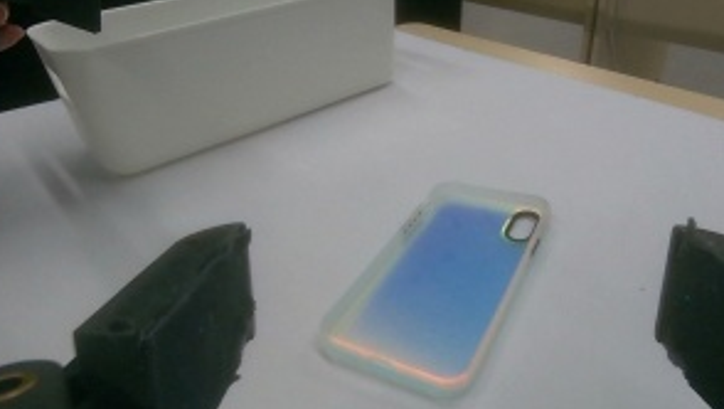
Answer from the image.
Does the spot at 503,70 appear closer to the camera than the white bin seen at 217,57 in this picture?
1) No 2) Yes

1)

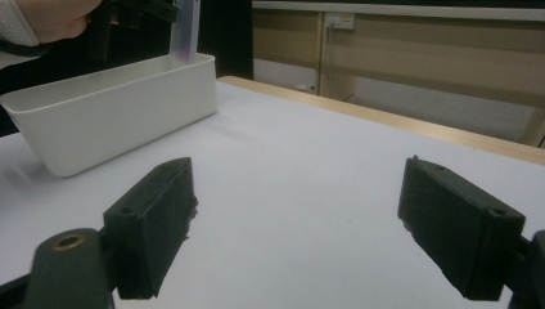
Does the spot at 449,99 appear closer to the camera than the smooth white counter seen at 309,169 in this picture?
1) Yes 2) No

2)

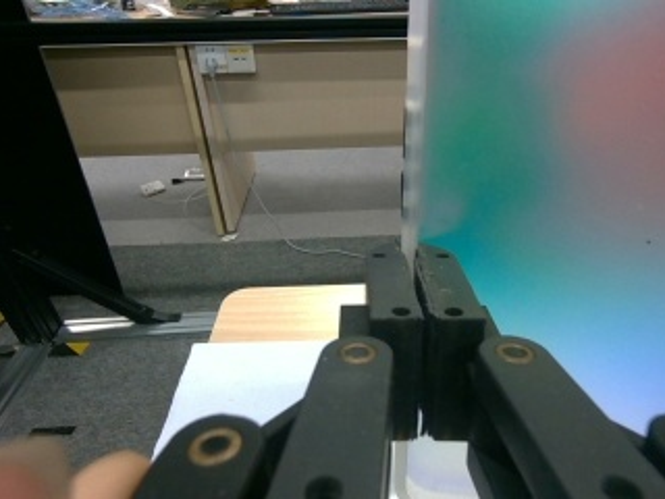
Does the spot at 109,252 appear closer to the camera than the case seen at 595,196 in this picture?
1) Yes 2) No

2)

